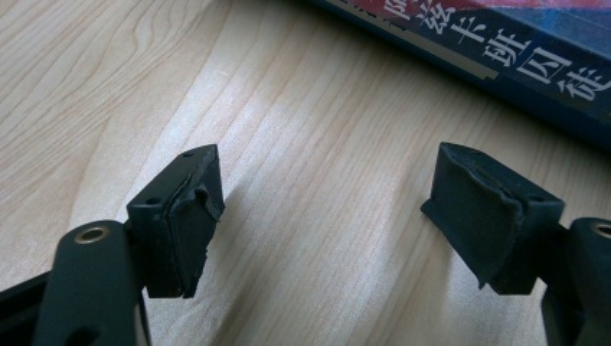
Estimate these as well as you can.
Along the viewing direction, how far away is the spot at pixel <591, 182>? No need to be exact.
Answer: 11 cm
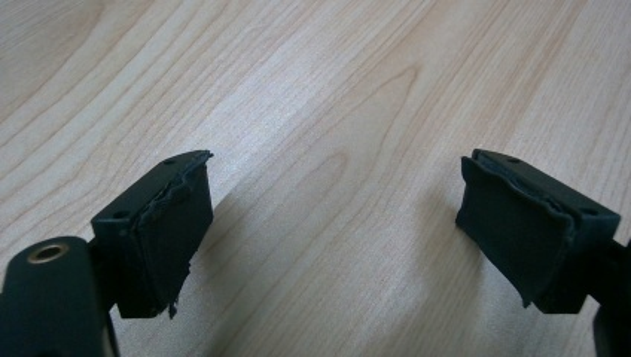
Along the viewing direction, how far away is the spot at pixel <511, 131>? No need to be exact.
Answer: 11 cm
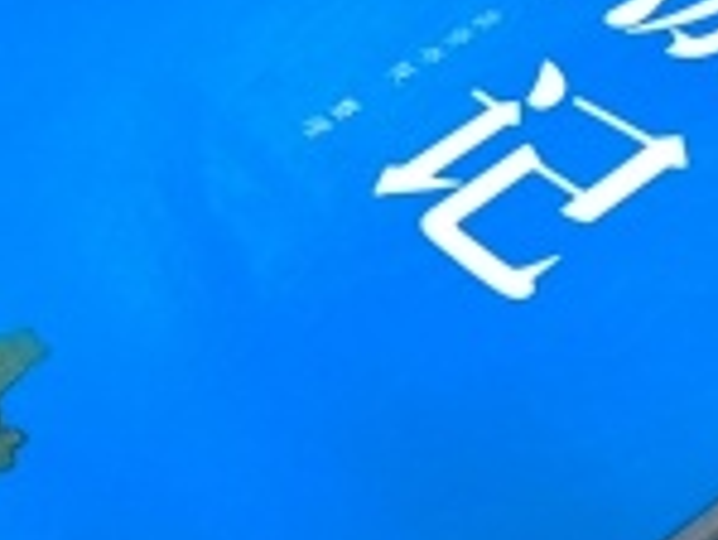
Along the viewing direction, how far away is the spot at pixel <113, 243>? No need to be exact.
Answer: 11 cm
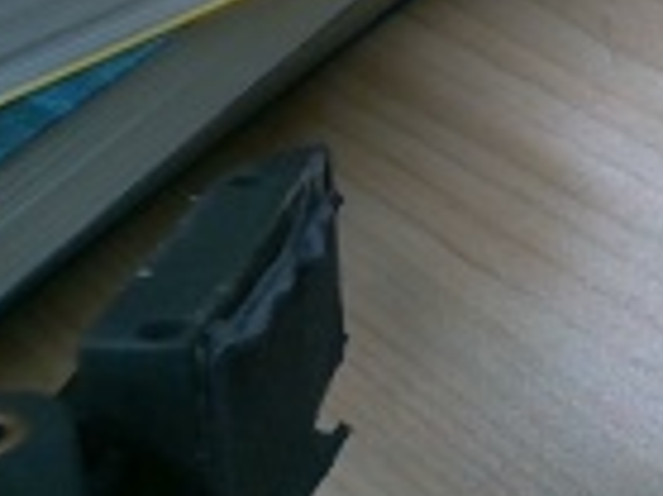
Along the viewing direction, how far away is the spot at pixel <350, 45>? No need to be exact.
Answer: 16 cm
